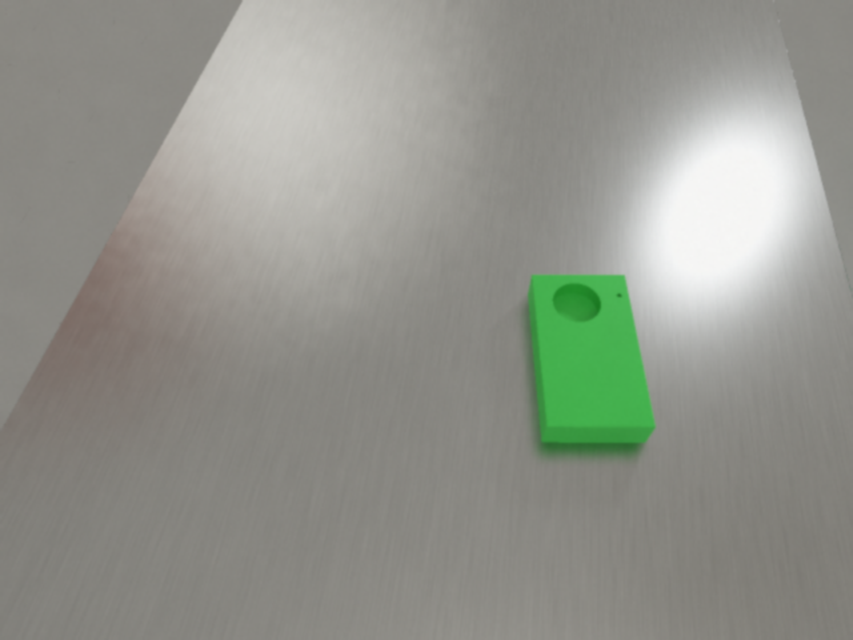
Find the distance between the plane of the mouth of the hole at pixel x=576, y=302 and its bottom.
0.5in

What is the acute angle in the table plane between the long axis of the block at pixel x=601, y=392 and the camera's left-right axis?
89 degrees

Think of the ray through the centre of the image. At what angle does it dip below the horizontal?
56 degrees

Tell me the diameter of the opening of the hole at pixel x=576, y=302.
1.5in

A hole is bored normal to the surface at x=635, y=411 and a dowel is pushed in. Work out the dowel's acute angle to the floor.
90 degrees

